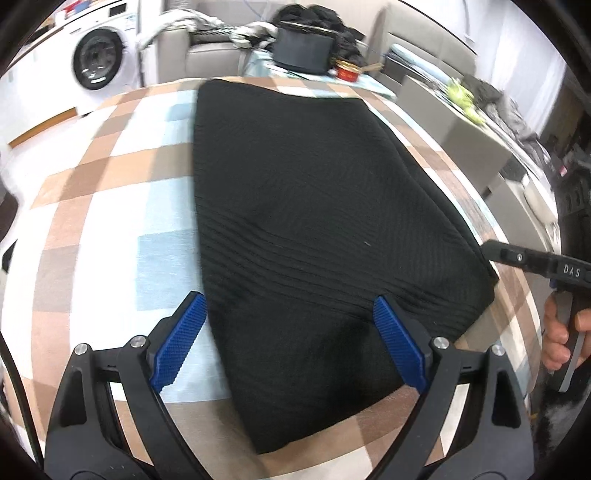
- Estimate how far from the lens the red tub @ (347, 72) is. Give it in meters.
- It's about 0.752 meters away.
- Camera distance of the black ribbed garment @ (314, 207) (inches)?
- About 6.8 inches.
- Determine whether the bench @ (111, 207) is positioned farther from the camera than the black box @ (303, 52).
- no
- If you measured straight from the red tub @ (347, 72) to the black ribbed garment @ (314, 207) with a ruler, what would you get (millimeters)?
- That's roughly 905 millimeters.
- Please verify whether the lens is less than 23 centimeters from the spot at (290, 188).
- yes
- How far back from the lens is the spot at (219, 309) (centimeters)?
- It's roughly 12.3 centimeters from the lens.
